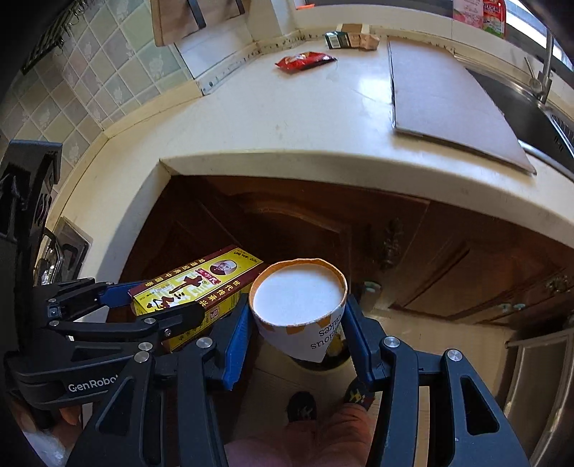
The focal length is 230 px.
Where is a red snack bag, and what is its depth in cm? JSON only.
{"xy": [304, 60], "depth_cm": 31.6}
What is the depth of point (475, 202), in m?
0.168
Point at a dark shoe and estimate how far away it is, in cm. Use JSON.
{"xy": [302, 406], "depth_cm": 72.9}
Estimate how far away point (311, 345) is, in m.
0.108
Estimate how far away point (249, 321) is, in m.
0.107
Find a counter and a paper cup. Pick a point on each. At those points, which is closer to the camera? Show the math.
Counter: at (323, 118), depth ≈ 23.0 cm
Paper cup: at (299, 305), depth ≈ 11.0 cm
Depths: 11.0 < 23.0
Answer: paper cup
